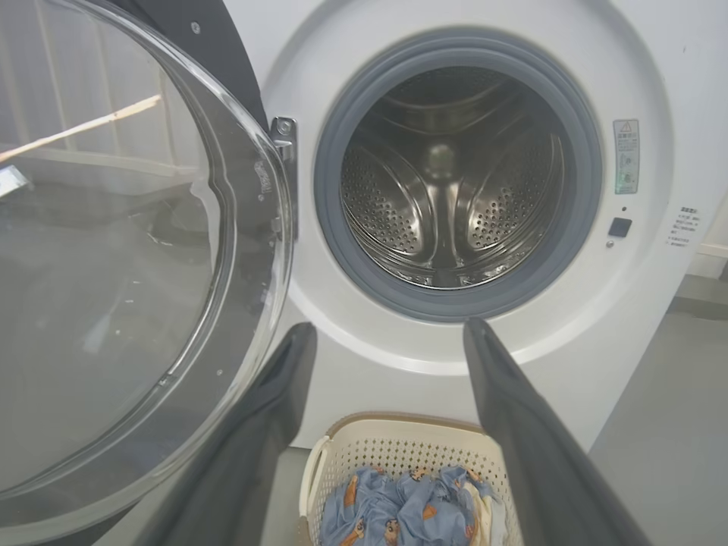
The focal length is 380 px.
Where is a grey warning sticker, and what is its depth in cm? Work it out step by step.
Pixel: (624, 126)
Edges: (626, 119), (628, 193)
Size in the image = sqrt((628 - 626)^2 + (193 - 119)^2) = 74 px
True size ≈ 7.9 cm
Distance from the camera = focal length * true size / size in the image = 380 * 7.9 / 74 = 40.6 cm
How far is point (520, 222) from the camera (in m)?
0.492
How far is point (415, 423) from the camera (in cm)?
54.7
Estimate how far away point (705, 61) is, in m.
0.343
